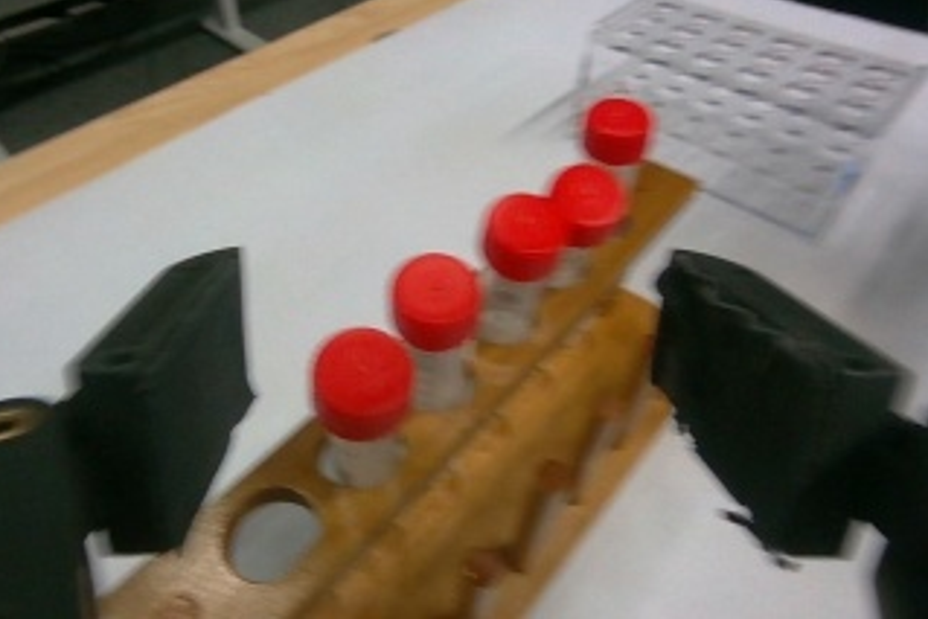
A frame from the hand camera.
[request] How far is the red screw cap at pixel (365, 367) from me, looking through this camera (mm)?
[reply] Somewhere near 125 millimetres.
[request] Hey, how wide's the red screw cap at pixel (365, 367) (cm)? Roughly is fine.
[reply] About 2 centimetres, judging by the image.
